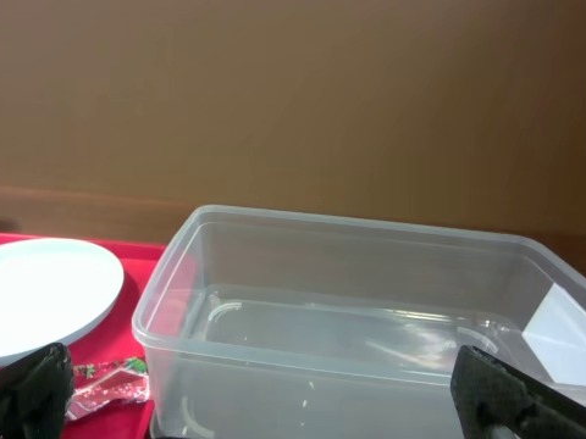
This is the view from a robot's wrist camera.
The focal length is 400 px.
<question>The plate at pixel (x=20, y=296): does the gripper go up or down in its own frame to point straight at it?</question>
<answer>down</answer>
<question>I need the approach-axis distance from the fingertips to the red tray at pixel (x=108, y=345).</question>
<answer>19.0 cm</answer>
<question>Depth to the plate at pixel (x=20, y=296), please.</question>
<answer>38.2 cm</answer>
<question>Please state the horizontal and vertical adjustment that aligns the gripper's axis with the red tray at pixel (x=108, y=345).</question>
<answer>13.4 cm to the left and 16.9 cm down</answer>
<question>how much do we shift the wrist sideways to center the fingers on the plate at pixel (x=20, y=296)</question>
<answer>23.7 cm to the left</answer>
